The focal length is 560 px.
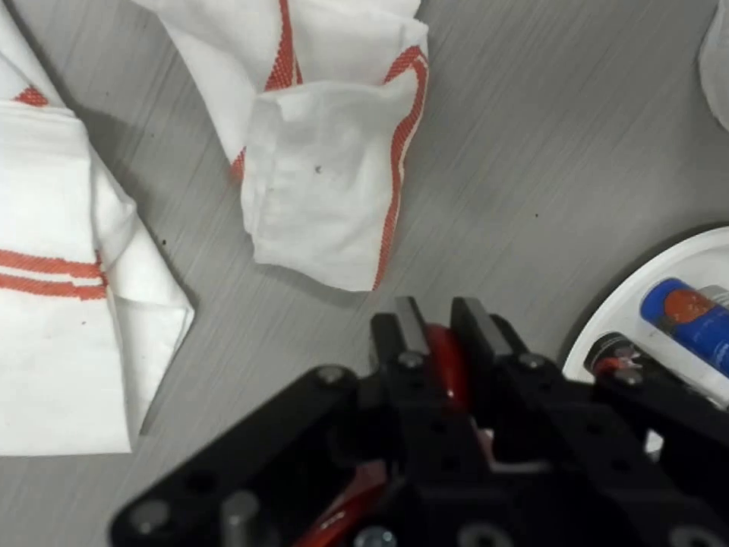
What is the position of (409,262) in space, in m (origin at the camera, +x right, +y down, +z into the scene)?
(0.029, -0.007, 0.365)

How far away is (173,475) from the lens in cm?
8.9

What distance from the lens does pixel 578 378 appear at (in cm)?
45.5

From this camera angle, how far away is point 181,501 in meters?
0.083

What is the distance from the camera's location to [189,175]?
0.288m

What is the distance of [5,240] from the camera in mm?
249

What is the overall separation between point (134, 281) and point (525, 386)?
0.230 metres

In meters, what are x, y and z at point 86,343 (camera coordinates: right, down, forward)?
(-0.148, 0.037, 0.288)

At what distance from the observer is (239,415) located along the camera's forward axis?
38.1 centimetres

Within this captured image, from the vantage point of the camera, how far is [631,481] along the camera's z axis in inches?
3.45

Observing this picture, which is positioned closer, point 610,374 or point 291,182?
point 610,374

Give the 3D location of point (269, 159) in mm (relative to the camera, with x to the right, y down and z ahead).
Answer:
(-41, -50, 239)

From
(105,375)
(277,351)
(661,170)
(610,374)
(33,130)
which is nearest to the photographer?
(610,374)

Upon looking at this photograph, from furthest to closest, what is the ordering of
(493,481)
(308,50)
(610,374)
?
(308,50)
(610,374)
(493,481)

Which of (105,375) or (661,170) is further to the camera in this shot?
(661,170)

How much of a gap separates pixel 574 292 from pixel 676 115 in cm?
13.6

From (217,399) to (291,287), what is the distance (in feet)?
0.312

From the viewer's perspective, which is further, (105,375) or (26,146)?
(105,375)

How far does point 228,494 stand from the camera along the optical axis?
8.5cm

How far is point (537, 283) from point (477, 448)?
33.7 cm

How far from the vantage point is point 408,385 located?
119 millimetres

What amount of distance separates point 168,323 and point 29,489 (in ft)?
0.514

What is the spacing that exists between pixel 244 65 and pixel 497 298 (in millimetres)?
247
